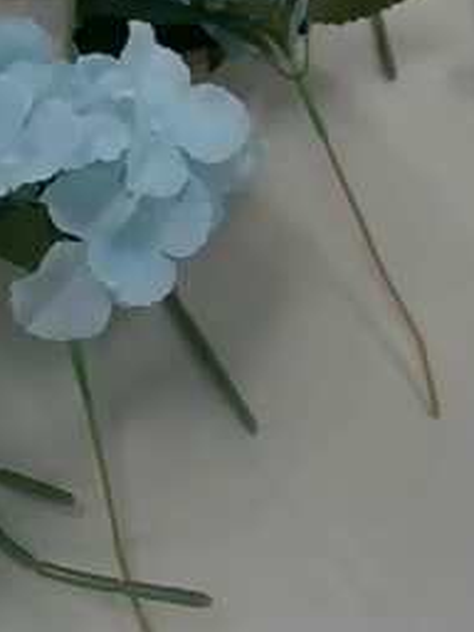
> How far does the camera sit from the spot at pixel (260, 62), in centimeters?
51.8 cm
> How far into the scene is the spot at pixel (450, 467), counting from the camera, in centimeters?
48.3 cm
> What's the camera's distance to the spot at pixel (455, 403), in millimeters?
497 mm
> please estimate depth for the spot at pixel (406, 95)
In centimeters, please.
55.7 cm
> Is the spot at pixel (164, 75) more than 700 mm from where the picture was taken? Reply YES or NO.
NO
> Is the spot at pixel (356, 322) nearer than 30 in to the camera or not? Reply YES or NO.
YES
